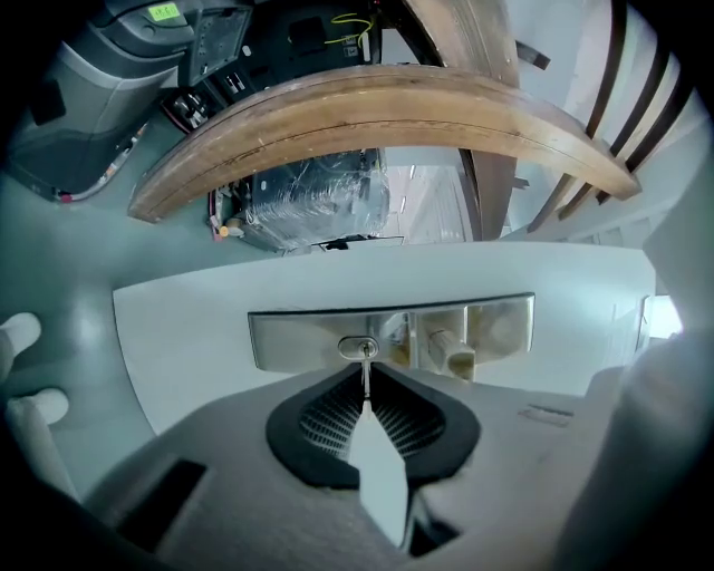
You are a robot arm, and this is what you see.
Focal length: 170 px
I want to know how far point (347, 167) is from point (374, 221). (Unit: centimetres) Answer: approximately 33.0cm
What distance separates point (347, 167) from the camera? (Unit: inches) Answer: approximately 28.4in
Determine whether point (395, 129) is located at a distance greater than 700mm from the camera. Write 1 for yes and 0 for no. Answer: 0
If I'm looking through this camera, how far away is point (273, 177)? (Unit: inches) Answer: approximately 31.0in
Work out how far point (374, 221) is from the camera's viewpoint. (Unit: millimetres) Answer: approximately 939mm
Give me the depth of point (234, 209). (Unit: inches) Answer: approximately 37.5in
